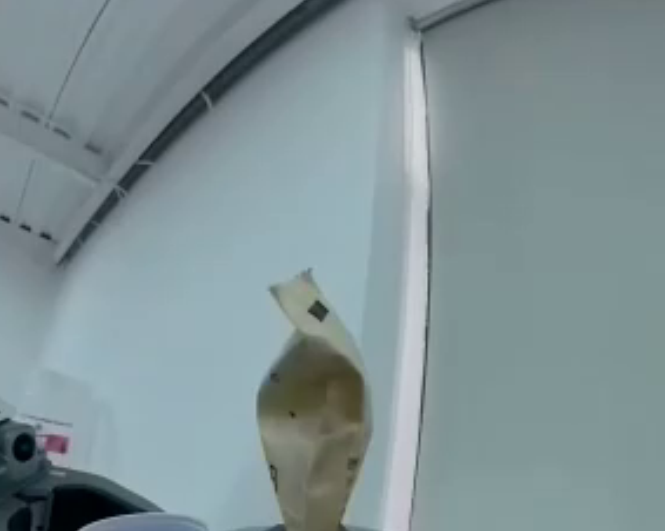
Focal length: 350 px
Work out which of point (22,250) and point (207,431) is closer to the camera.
point (207,431)
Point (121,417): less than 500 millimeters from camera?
no
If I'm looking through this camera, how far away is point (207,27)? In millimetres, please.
roughly 1492 millimeters
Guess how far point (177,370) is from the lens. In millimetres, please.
roughly 784 millimeters
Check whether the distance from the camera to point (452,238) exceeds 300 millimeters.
yes
